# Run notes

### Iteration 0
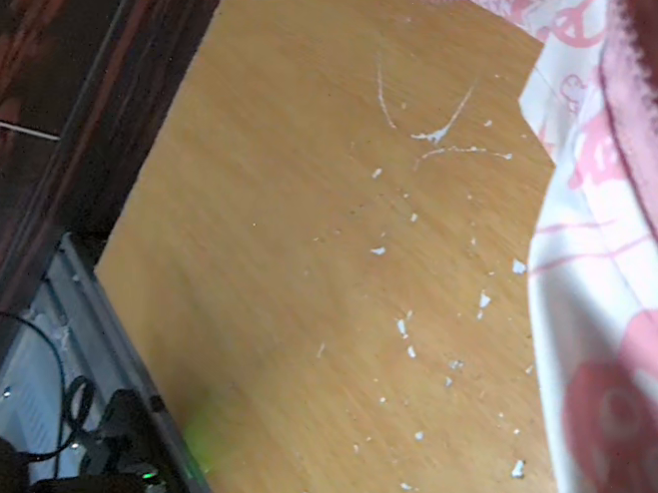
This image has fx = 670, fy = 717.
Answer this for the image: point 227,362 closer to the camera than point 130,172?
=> Yep

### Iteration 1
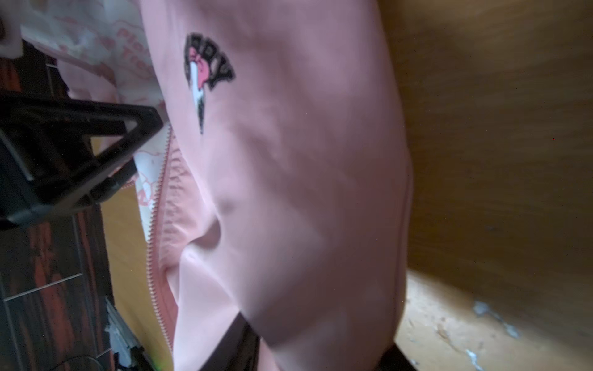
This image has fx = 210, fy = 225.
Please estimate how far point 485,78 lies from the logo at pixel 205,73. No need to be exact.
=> About 11 cm

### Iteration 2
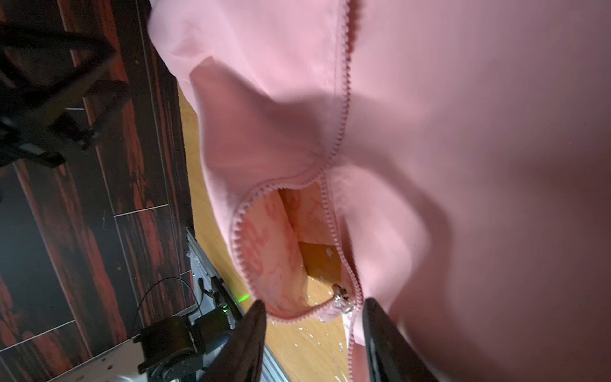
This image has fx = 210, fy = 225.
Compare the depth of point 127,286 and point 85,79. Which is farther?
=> Point 127,286
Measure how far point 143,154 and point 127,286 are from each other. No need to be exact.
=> About 34 cm
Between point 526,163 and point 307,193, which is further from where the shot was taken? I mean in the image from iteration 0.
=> Point 307,193
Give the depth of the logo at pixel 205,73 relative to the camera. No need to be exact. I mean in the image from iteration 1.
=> About 8 cm

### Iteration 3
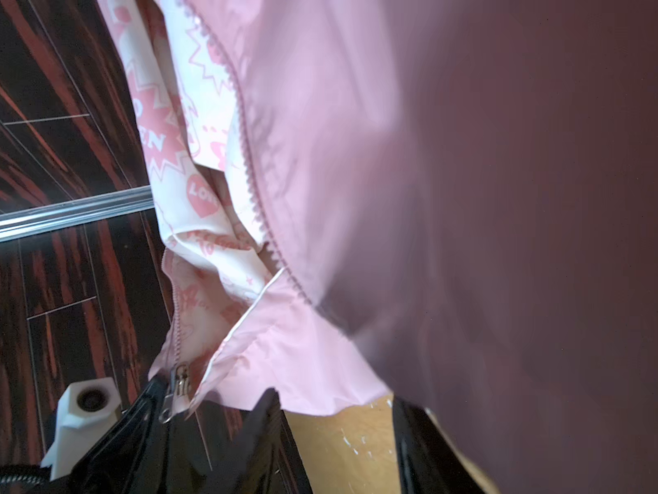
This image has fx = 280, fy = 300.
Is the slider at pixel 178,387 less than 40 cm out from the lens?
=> Yep
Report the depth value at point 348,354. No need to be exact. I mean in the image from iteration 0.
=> About 41 cm
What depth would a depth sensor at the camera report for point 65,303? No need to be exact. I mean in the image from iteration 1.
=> About 51 cm
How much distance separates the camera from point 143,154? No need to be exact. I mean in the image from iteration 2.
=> About 52 cm
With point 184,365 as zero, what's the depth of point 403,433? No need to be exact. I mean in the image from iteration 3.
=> About -11 cm
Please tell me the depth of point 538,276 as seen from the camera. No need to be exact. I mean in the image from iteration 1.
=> About 8 cm
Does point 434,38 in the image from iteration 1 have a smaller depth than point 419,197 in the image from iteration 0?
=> Yep
